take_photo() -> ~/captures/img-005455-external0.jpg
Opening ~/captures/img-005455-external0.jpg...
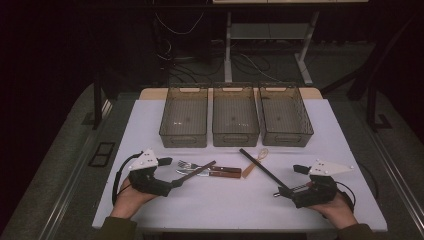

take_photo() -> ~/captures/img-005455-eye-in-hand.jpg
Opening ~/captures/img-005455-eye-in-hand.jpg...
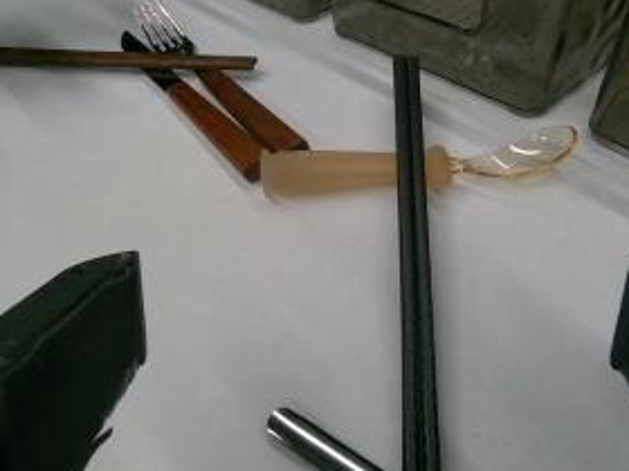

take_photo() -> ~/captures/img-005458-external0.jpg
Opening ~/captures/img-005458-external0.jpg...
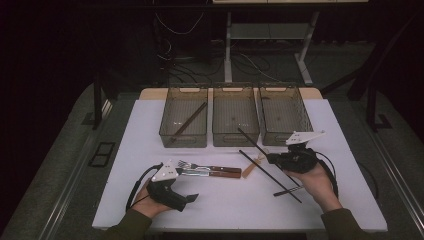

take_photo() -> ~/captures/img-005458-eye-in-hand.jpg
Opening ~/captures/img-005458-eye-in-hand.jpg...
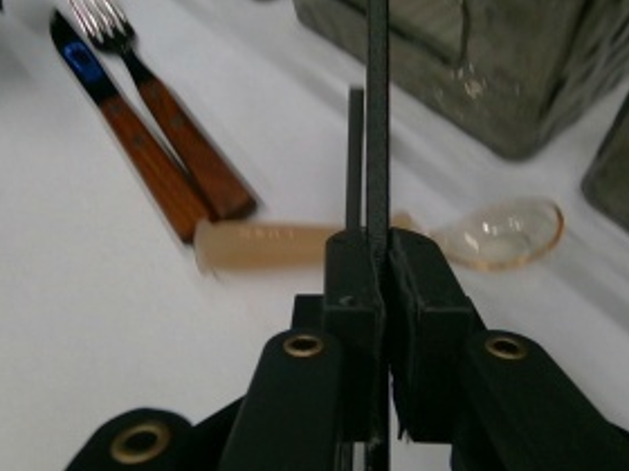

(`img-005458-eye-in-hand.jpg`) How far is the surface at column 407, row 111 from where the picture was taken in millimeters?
Close to 216 mm.
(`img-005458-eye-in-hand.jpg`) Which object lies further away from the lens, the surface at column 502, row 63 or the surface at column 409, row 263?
The surface at column 502, row 63 is deeper.
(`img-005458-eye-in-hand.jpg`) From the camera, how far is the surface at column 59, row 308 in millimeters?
That's 193 mm.
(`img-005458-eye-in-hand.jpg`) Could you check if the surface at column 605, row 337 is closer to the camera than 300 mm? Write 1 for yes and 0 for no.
1
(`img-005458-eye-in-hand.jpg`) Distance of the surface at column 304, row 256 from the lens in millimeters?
177 mm, roughly.
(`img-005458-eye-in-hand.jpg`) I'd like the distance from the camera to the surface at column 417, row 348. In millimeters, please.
72 mm, roughly.
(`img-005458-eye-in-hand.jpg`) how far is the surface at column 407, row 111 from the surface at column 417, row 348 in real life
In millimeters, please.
Around 163 mm, point to point.
